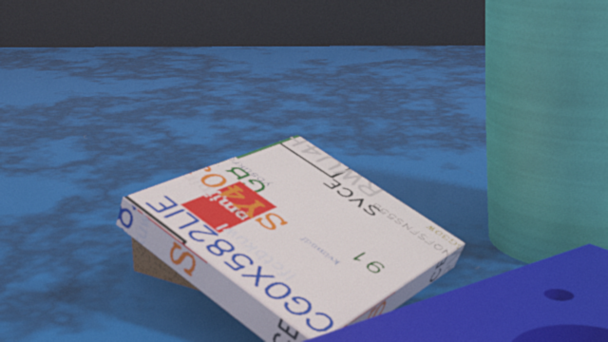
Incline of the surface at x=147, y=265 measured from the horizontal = 90 degrees
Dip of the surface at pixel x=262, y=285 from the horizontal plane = 22 degrees
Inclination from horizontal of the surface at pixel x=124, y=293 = 0 degrees
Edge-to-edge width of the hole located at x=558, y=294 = 0.9 cm
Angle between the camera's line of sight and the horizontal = 17 degrees
